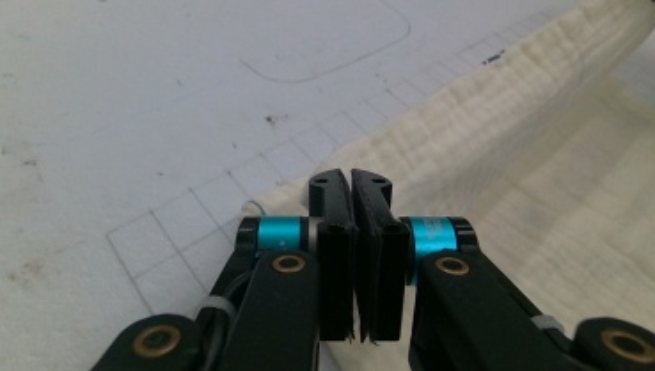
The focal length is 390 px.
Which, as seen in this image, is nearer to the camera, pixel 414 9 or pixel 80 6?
pixel 80 6

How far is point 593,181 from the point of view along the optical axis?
0.23m

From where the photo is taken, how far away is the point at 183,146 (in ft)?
0.62

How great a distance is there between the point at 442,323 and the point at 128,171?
159 millimetres

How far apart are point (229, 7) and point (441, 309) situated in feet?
0.88

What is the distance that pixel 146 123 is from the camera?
0.632 ft

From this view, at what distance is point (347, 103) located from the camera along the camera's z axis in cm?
23.1

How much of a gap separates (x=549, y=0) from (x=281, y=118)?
12.82 inches

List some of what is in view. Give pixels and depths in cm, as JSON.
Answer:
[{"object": "cloth", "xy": [556, 174], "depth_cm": 22.9}]

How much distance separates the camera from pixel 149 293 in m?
0.14

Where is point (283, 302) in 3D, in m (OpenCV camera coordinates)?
(-0.007, 0.019, 0.061)

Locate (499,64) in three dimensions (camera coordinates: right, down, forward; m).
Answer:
(0.092, -0.065, 0.210)

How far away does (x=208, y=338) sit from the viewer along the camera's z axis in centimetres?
6.0

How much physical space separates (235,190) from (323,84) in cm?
9.7

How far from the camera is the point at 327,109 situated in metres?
0.23

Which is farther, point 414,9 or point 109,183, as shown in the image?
point 414,9

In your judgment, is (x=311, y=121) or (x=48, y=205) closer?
(x=48, y=205)

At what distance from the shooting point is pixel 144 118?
195mm
